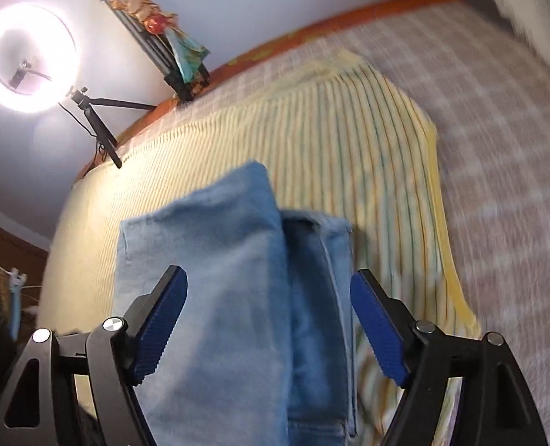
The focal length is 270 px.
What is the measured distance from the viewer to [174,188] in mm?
339

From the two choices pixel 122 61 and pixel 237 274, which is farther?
pixel 122 61

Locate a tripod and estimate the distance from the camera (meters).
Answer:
[100,125], 0.484 meters

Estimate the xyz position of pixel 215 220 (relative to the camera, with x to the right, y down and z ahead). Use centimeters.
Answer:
(-4.4, -0.2, 20.0)

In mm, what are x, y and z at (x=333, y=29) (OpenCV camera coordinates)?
(97, -310, 347)

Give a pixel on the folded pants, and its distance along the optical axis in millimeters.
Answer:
[230,297], 179 millimeters

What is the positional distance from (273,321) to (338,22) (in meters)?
0.451

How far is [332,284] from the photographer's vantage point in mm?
167

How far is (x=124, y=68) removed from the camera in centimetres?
44.6

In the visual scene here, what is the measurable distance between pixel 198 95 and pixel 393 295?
0.461m

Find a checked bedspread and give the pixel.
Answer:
[526, 188]

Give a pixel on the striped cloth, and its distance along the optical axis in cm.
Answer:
[352,136], 23.7 cm

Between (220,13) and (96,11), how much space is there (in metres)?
0.255

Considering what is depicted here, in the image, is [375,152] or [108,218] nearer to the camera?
[375,152]

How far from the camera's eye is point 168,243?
233 millimetres

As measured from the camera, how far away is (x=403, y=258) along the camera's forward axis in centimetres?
17.4

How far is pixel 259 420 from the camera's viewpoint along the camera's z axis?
139 millimetres

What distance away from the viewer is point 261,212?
0.179 m

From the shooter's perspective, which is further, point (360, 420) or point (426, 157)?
point (426, 157)

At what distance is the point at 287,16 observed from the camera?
0.380 meters

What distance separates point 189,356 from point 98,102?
581mm
